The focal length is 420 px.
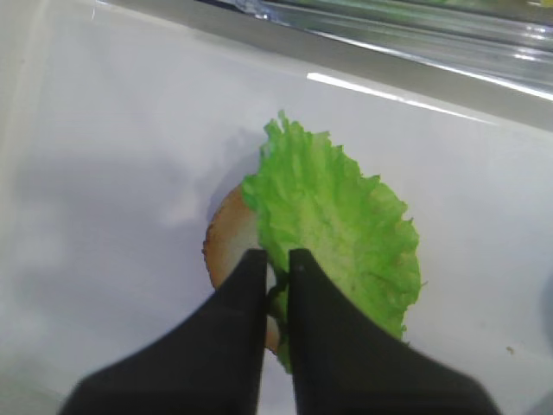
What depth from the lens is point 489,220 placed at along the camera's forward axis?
20.5 centimetres

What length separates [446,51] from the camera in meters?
0.185

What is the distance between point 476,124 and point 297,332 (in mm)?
156

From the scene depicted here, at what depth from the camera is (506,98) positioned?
0.189m

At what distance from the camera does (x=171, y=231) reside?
9.31 inches

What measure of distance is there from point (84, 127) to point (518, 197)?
232 mm

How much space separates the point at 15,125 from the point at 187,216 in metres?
0.118

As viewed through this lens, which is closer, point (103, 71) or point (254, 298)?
point (254, 298)

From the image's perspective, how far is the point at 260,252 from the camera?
0.374ft

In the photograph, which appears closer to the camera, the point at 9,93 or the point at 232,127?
the point at 232,127

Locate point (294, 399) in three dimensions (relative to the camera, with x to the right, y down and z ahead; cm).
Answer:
(0.8, 11.0, 22.9)

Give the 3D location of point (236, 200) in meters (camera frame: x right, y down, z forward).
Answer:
(-0.021, 0.003, 0.207)

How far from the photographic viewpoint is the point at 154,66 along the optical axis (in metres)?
0.233

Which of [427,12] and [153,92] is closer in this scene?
[427,12]

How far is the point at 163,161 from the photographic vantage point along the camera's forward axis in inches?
9.24

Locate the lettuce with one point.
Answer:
(341,228)

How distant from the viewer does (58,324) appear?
25.4cm

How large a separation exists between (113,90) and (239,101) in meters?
0.074
